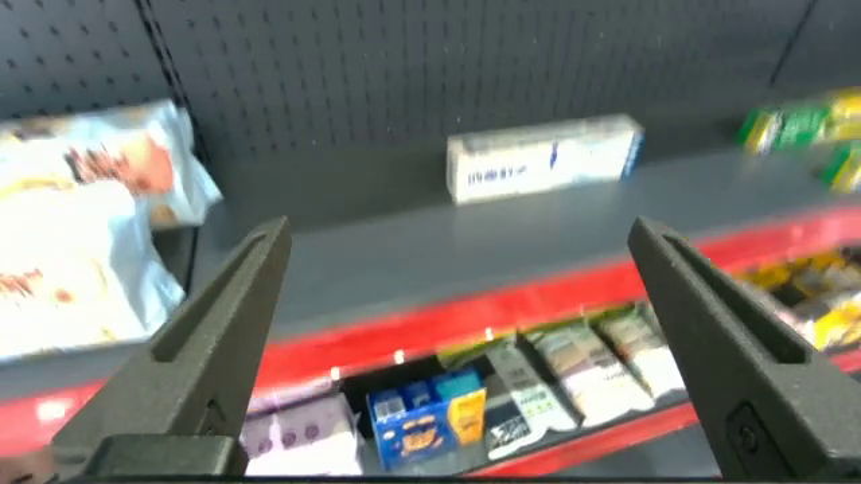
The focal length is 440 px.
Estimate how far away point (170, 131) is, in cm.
42.8
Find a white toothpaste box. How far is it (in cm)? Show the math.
Location: (525, 160)
Endpoints: (540, 125), (549, 188)
Size in pixels = sqrt((549 - 540)^2 + (188 - 125)^2) = 64 px
True size: about 7.1 cm
Depth = focal length * true size / size in pixels = 440 * 7.1 / 64 = 48.8 cm
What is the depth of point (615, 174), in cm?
52.4
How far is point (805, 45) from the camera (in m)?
0.71
